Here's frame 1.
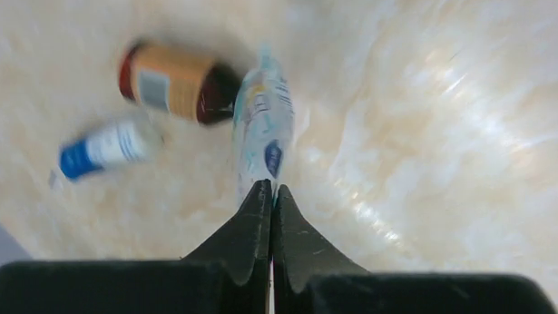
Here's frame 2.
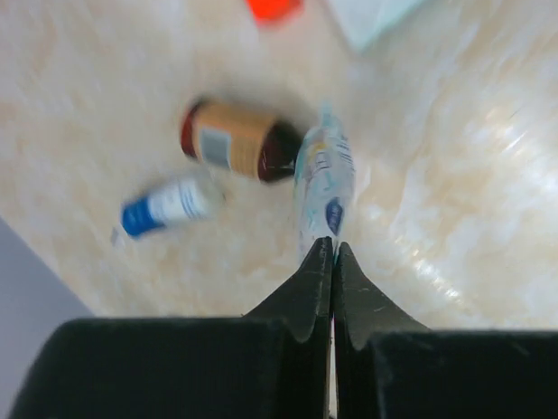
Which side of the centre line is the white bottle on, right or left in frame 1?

Left.

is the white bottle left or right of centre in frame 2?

Left.

